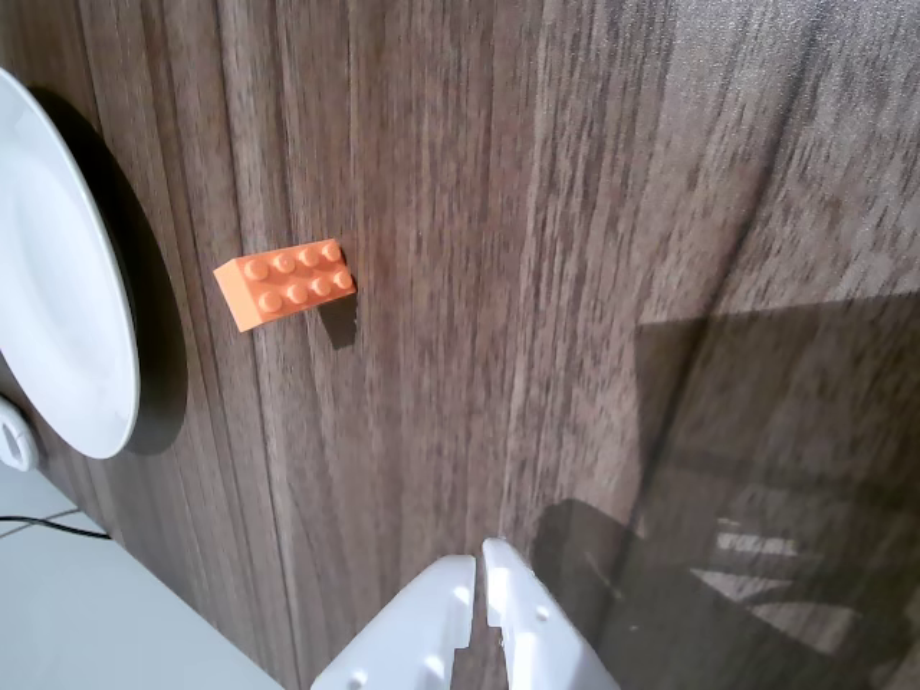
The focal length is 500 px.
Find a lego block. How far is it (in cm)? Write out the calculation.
Location: (266, 286)
Edges: (274, 251), (295, 312)
Size in pixels = sqrt((295 - 274)^2 + (312 - 251)^2) = 65 px
True size: about 1.6 cm
Depth = focal length * true size / size in pixels = 500 * 1.6 / 65 = 12.3 cm
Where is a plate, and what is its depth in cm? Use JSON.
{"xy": [68, 348], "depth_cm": 27.7}
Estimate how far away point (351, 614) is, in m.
0.210
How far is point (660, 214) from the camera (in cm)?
9.4
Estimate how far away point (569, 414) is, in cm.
11.8
